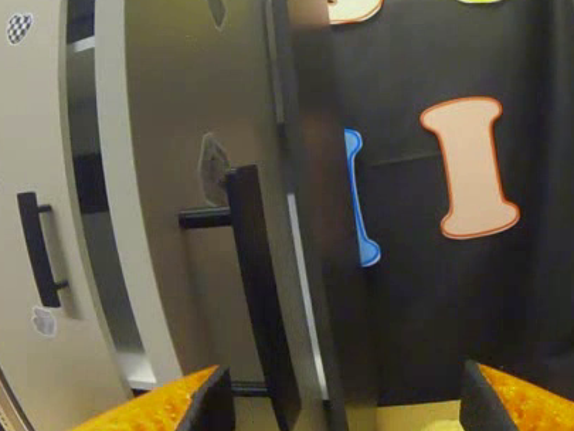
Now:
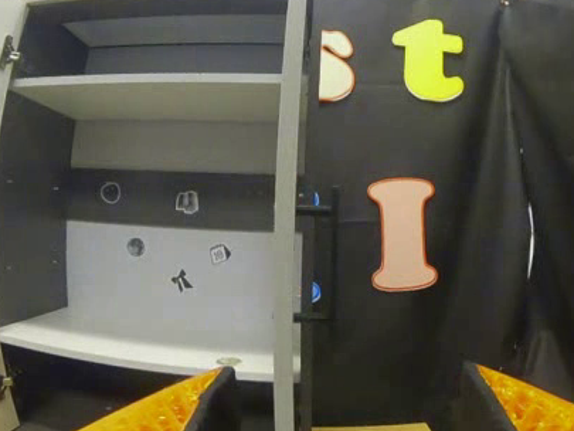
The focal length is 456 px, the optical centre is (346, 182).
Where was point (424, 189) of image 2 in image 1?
[488, 109]
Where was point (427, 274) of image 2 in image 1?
[506, 213]
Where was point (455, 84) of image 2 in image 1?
out of view
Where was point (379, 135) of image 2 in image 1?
[423, 51]
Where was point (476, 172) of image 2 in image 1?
[550, 81]
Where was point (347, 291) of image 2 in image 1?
[412, 244]
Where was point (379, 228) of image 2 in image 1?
[441, 163]
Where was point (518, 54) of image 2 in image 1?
out of view
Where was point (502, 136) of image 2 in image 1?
out of view
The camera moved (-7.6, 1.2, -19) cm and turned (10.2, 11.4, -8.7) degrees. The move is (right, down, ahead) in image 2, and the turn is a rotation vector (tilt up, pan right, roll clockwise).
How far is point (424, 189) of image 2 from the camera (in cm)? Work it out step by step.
Match in image 1: (488, 109)
Lens distortion: too large to triangulate
Depth by eye ≈ 115.6 cm
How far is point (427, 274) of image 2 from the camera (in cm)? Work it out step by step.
Match in image 1: (506, 213)
Lens distortion: too large to triangulate
Depth by eye ≈ 111.6 cm
